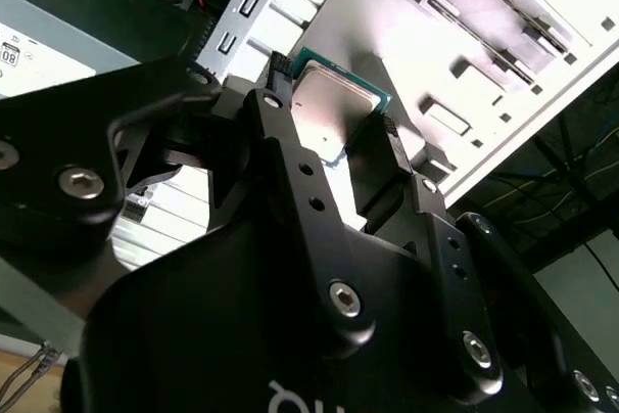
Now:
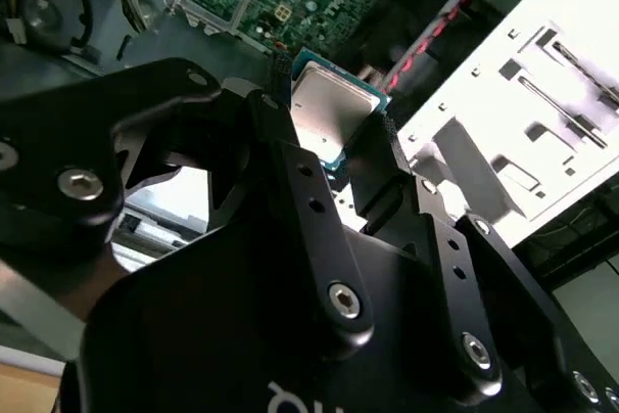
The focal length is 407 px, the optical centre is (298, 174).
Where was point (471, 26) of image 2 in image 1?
out of view
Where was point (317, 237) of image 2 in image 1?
on the gripper
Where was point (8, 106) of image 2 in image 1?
on the gripper
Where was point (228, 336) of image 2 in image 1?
on the gripper
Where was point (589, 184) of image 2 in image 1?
[527, 132]
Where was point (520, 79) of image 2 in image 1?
[430, 1]
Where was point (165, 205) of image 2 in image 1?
hidden
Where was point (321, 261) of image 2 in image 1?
on the gripper
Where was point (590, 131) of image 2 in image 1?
[514, 64]
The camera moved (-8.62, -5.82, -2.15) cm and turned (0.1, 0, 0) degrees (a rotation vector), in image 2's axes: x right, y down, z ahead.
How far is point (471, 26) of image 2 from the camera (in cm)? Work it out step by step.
Match in image 1: out of view, so can't triangulate
Depth ≈ 19.5 cm
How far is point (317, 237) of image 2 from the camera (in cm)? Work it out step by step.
Match in image 1: it moves with the camera, so can't triangulate
Depth ≈ 7.6 cm
